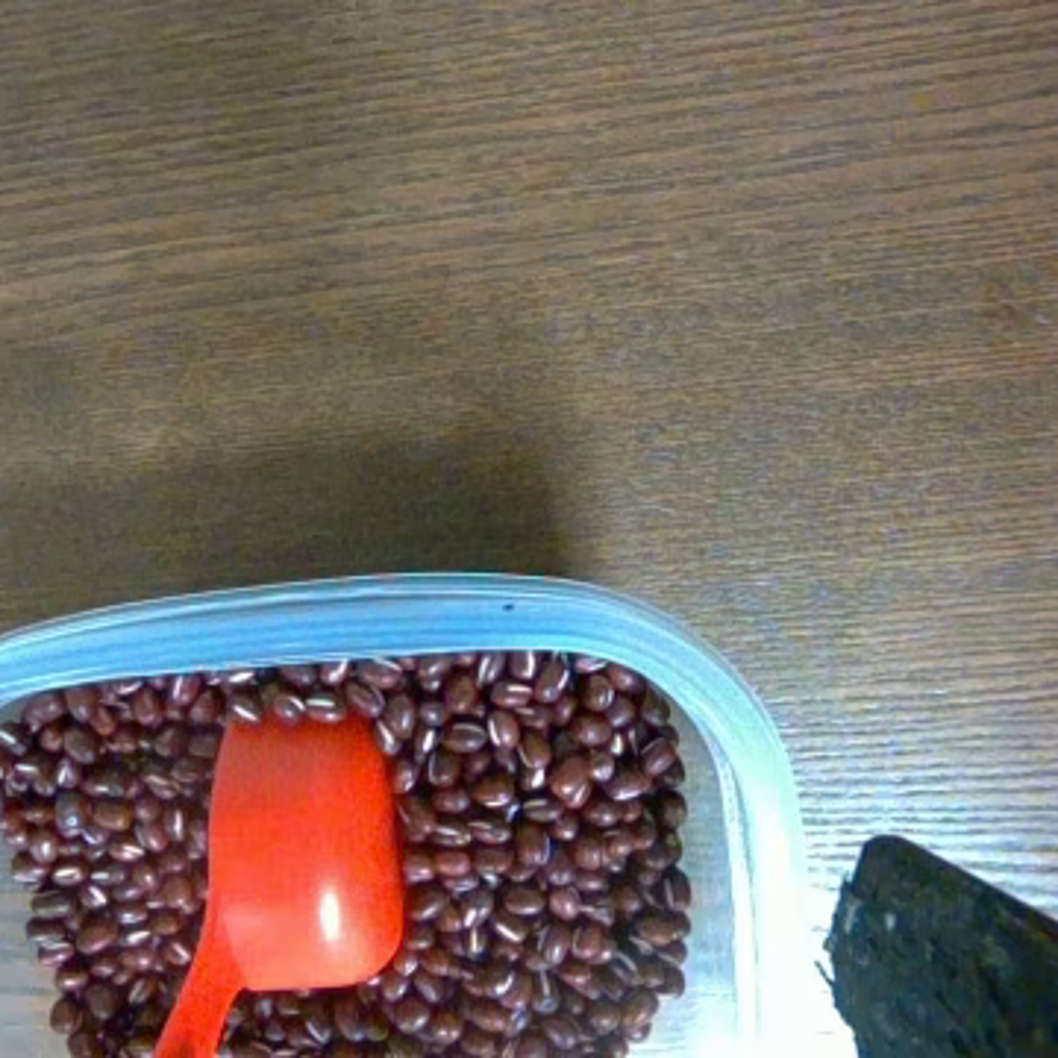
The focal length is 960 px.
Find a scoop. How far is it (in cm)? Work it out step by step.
Location: (301, 930)
Edges: (210, 878), (403, 919)
Size in the image = √((403 − 210)² + (919 − 878)²) = 197 px
Physical size ≈ 3.6 cm
Distance = focal length × physical size ÷ size in the image = 960 × 3.6 ÷ 197 = 17.5 cm
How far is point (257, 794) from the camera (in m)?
0.171
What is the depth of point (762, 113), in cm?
21.0
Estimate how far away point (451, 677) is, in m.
0.173
